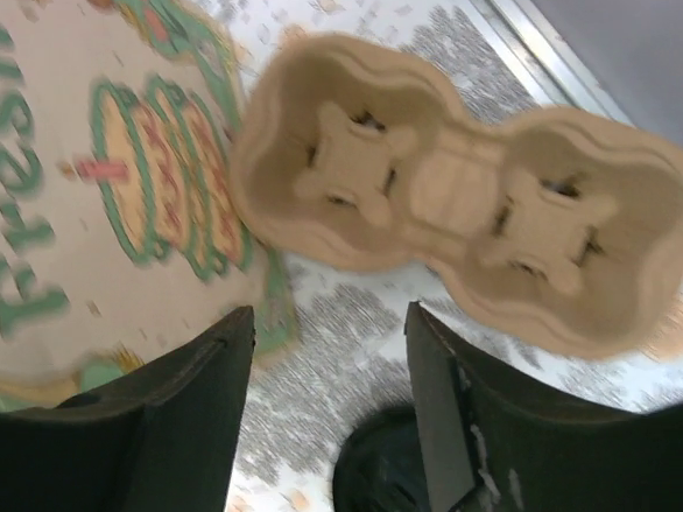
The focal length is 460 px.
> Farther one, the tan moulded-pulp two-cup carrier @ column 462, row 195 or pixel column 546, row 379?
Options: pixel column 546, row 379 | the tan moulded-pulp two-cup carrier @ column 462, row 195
pixel column 546, row 379
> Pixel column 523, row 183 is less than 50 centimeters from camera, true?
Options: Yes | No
Yes
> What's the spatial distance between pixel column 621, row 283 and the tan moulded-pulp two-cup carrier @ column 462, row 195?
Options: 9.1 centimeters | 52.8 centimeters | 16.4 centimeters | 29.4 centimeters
9.1 centimeters
